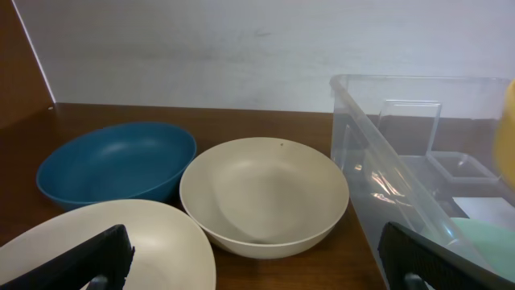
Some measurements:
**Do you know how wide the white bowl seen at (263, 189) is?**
~18.8 cm

